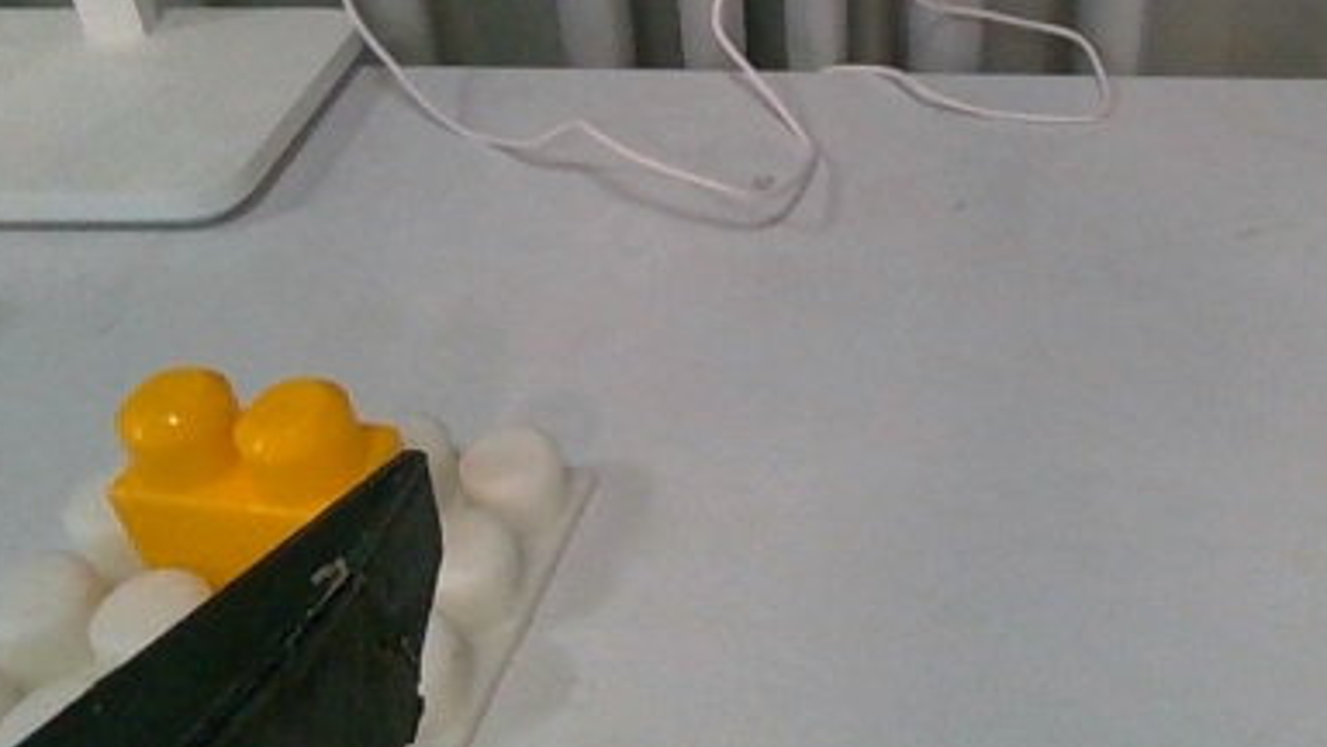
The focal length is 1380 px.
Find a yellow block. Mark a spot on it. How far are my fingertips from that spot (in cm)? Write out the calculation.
Where the fingertips would meet: at (969, 488), depth ≈ 10.0 cm
Yellow block: at (219, 482), depth ≈ 30.6 cm
Forward = object depth − fingertip depth = 30.6 − 10.0 = 20.6 cm
Right of the fingertips ≈ -15.1 cm
Down from the fingertips ≈ 4.5 cm
Distance = √(forward² + right² + down²) = √(20.6² + (-15.1)² + 4.5²) = 25.9 cm
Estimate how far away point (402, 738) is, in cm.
9.4
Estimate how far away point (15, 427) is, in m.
0.41
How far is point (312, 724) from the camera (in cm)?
8.1
